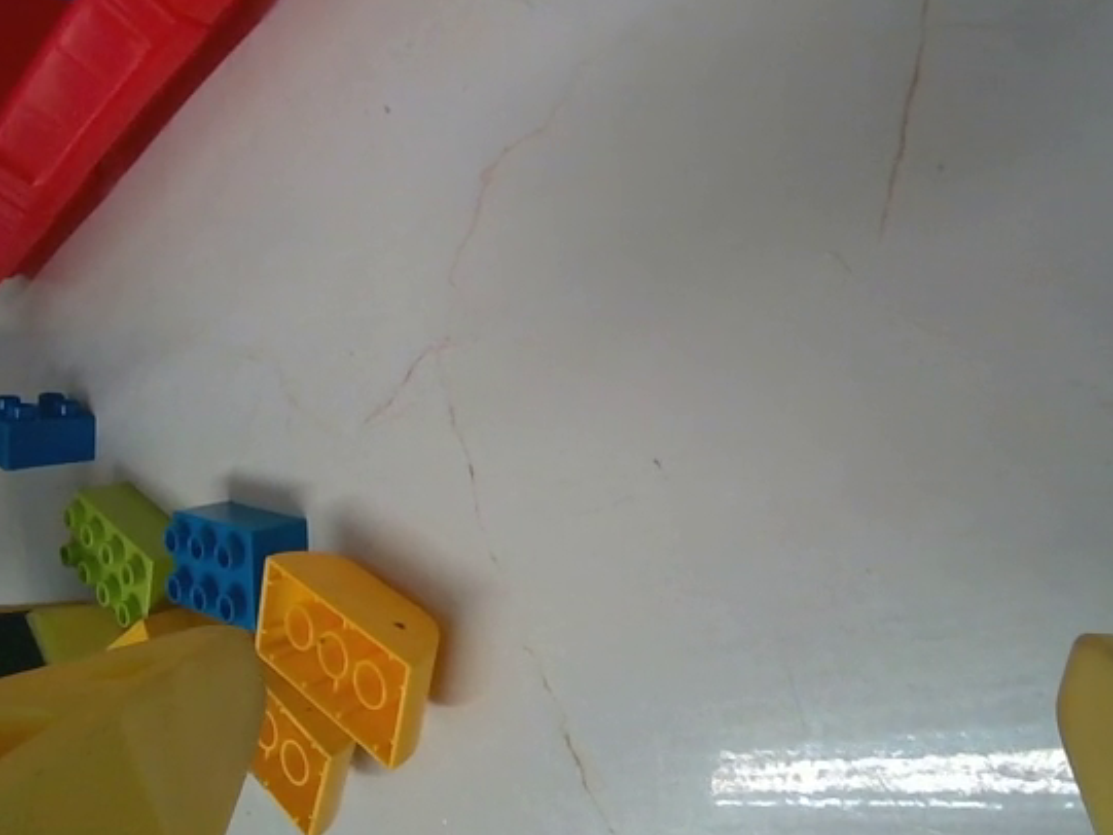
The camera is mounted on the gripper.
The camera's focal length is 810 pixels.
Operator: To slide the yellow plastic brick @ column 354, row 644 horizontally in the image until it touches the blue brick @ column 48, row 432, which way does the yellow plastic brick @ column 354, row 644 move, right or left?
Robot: left
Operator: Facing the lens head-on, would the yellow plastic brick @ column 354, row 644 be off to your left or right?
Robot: right
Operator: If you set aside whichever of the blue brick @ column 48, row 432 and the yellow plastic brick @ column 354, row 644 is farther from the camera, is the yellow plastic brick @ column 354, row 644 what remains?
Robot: yes
